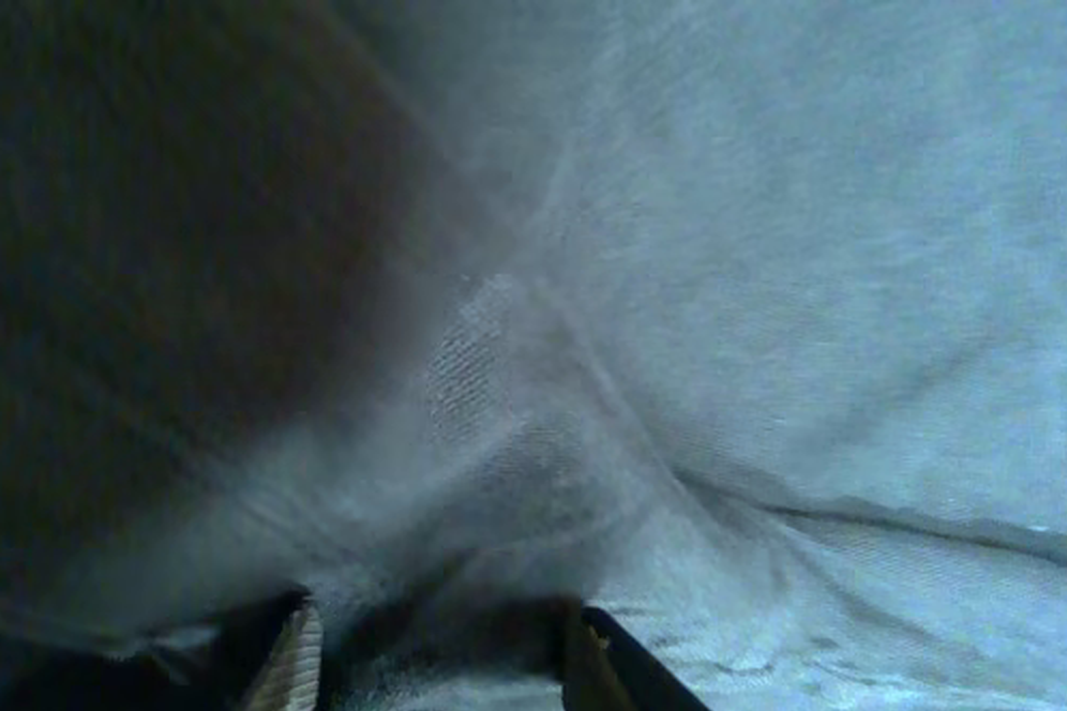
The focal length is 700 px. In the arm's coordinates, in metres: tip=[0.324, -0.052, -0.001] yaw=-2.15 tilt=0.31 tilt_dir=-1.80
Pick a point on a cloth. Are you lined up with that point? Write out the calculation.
Cloth: at (455, 309)
Where the gripper would land: (420, 591)
Gap right in the image: about 0.004 m
Gap up in the image: about 0.043 m
Image right, in the arm's axes = (cos(yaw), sin(yaw)) = (cos(-2.15), sin(-2.15)) = (-0.547, -0.837)
Image up, in the arm's axes = (-sin(yaw), cos(yaw)) = (0.837, -0.547)
Move = gap right * image right + gap up * image up = 0.004 * (-0.547, -0.837) + 0.043 * (0.837, -0.547) = (0.034, -0.027) m
Target = tip + move = (0.324, -0.052) + (0.034, -0.027) = (0.358, -0.079) m
Distance to move = sqrt(0.034^2 + (-0.027)^2) = 0.043 m
Lined up (within 0.02 m)? 0.043 >= 0.02, so no
